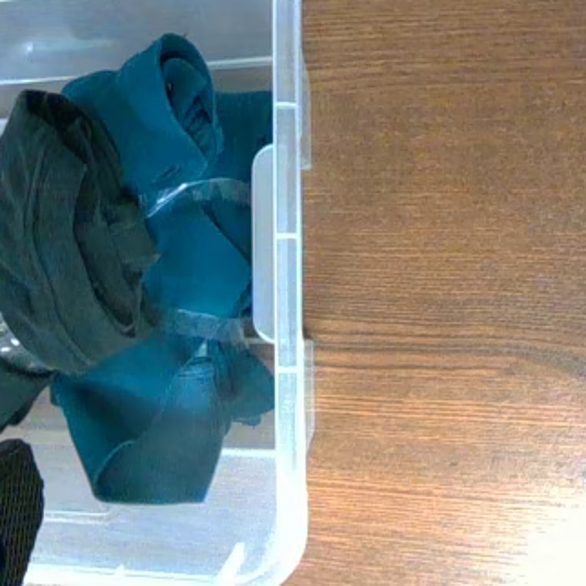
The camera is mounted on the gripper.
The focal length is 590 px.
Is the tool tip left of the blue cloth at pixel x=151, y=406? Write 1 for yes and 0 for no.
0
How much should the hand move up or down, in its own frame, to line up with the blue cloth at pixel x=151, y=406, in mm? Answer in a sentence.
For the arm to point straight at the blue cloth at pixel x=151, y=406, its up/down shift in gripper coordinates is 120 millimetres down.
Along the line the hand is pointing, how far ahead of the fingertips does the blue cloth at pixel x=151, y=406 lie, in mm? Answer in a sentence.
Only counting the approach direction, the blue cloth at pixel x=151, y=406 is forward of the fingertip plane by 164 millimetres.
